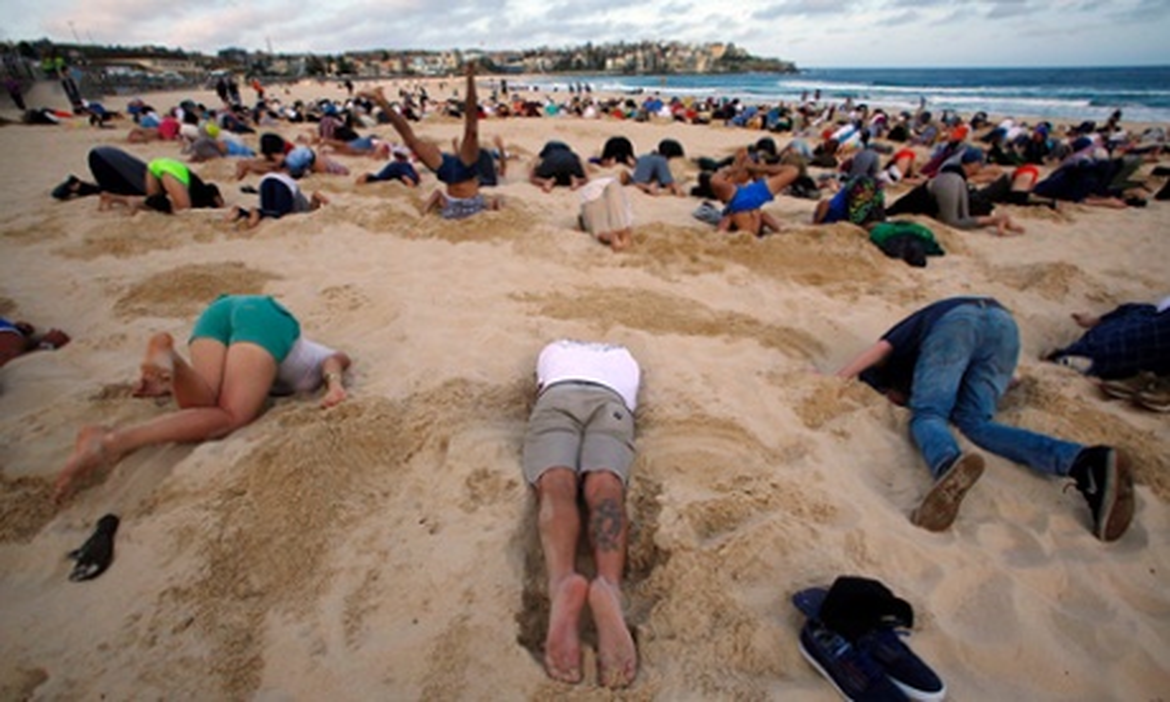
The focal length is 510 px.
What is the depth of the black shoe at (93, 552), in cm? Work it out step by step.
Edge pixels: (120, 520), (69, 579)
Real span across the view ≈ 29.9 cm
Span in pixels = √((120 − 69)² + (579 − 520)²) = 78 px
Depth = focal length × real span / span in pixels = 510 × 29.9 / 78 = 195.5 cm
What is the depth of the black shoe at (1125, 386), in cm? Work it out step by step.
Edge pixels: (1098, 387), (1159, 376)
Real span across the view ≈ 37.9 cm
Span in pixels = √((1159 − 1098)² + (387 − 376)²) = 62 px
Depth = focal length × real span / span in pixels = 510 × 37.9 / 62 = 311.8 cm
